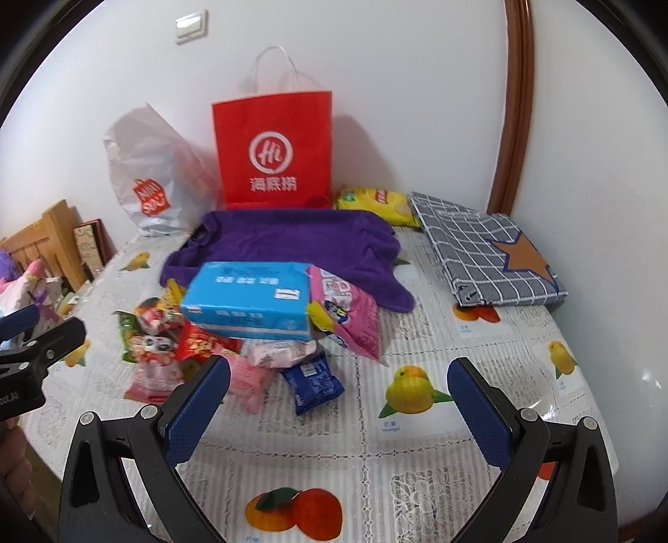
What is the direct line distance between pixel x=226, y=122 and pixel x=266, y=309 (m)? Digits only.
Answer: 0.377
what's the real distance pixel x=518, y=257 to pixel x=411, y=267
Give it in m. Digits only.
Answer: 0.240
How far back from the lens is pixel x=411, y=267 (m)? Digits only.
Answer: 0.410
Depth estimate for pixel x=266, y=309, please. Give it in m. Digits only.
Answer: 0.261
